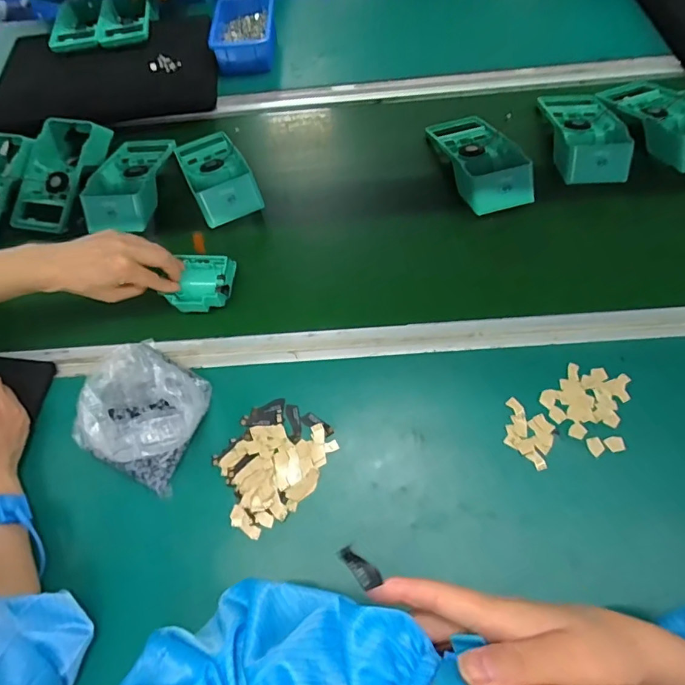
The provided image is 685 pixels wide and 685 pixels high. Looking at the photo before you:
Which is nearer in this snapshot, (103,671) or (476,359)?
(103,671)

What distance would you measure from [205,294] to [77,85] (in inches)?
19.54

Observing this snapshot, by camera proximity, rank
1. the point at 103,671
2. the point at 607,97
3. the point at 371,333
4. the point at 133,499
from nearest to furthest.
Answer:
the point at 103,671 → the point at 133,499 → the point at 371,333 → the point at 607,97

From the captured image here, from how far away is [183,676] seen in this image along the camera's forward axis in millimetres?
268

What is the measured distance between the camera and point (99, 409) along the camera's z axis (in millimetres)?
460

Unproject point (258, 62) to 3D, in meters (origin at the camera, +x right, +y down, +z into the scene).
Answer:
(-0.135, -0.451, 0.757)

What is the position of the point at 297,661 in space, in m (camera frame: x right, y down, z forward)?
(-0.025, 0.174, 0.256)

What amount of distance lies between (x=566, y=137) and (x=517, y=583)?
1.709 ft

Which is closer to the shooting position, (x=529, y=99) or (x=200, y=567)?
(x=200, y=567)

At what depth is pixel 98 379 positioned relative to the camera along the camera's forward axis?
480 mm

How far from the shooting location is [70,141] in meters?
0.73

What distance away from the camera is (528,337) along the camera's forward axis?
1.696 ft

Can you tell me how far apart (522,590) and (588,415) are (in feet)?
0.59

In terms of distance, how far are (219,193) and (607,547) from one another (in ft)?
1.86

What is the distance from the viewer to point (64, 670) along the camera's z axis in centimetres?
38.0

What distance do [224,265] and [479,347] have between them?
308mm

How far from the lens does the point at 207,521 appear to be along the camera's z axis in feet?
1.48

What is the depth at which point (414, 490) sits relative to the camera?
0.44 m

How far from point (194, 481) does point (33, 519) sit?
0.504 feet

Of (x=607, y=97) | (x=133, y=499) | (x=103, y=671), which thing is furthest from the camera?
(x=607, y=97)

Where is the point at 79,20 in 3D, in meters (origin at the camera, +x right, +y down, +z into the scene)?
(-0.469, -0.574, 0.838)

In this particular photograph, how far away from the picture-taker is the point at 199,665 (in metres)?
0.27
